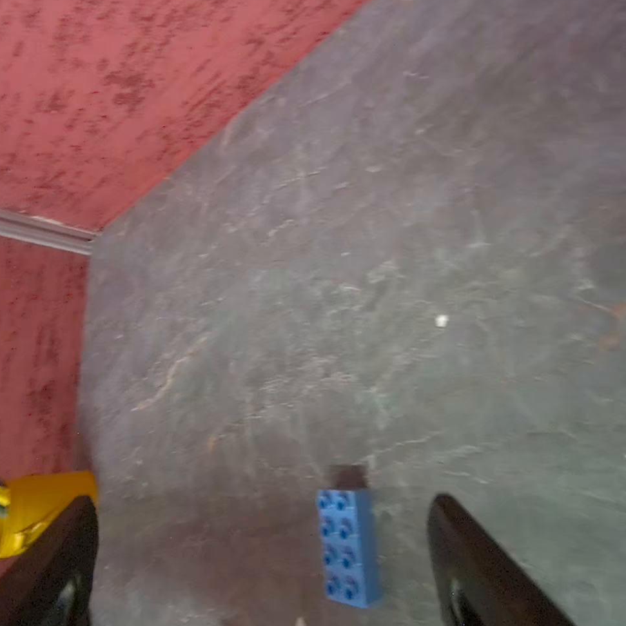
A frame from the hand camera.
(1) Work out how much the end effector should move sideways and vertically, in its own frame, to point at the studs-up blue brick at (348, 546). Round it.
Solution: right 6 centimetres, down 19 centimetres
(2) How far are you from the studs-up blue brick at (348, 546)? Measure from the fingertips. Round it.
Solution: 23 centimetres
